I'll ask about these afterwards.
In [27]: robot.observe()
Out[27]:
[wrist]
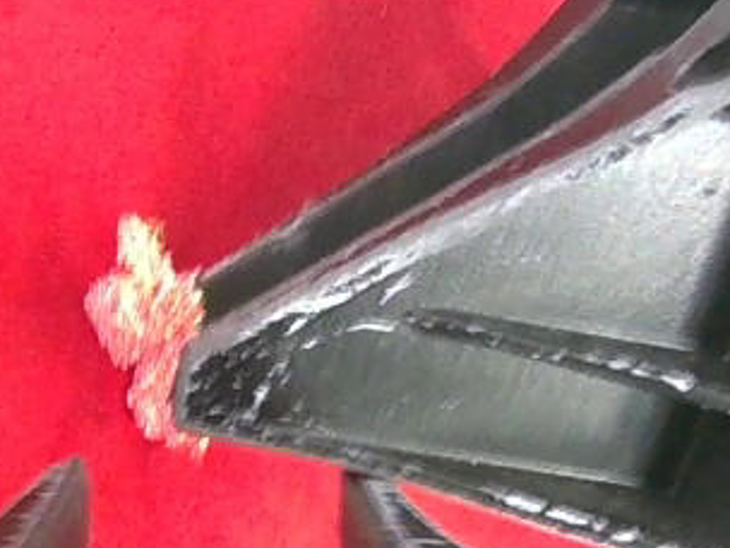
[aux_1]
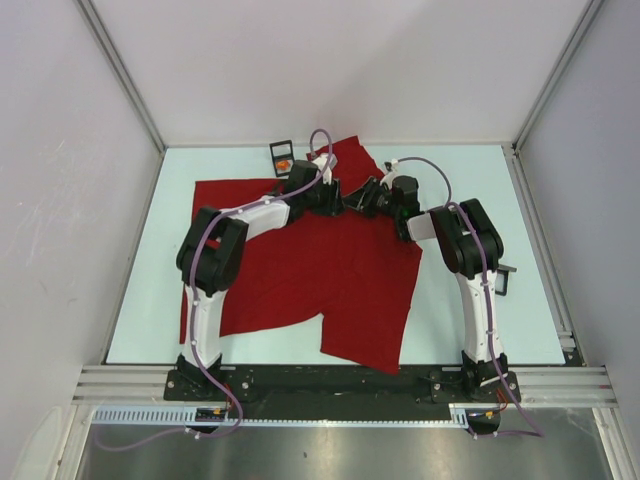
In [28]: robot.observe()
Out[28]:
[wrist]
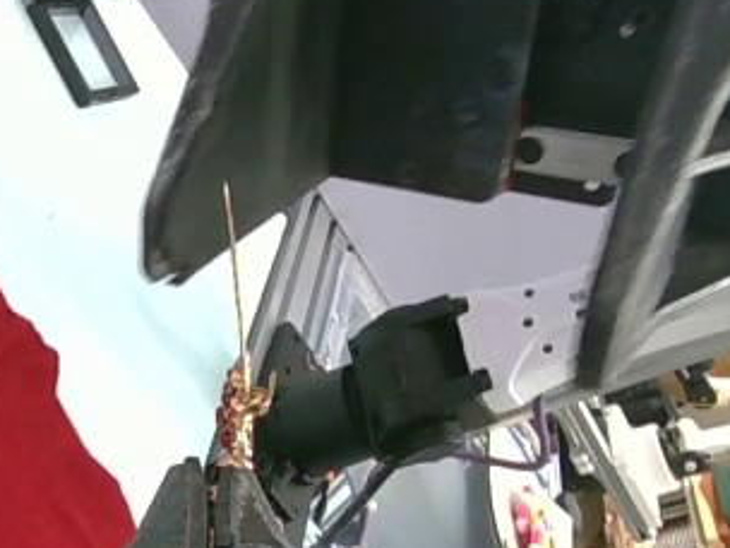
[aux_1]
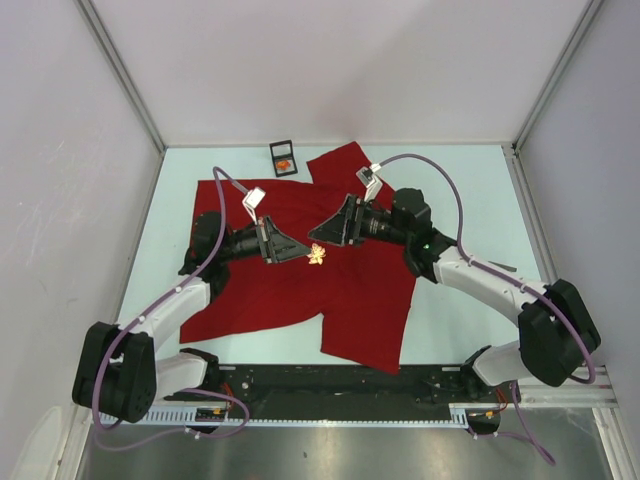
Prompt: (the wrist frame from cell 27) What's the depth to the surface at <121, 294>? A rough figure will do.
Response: 16 cm

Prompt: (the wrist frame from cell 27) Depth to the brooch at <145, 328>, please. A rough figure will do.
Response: 16 cm

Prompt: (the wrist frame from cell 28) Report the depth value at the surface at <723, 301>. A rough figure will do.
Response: 53 cm

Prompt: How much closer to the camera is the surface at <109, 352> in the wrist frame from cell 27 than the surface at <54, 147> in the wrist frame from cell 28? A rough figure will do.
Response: 36 cm

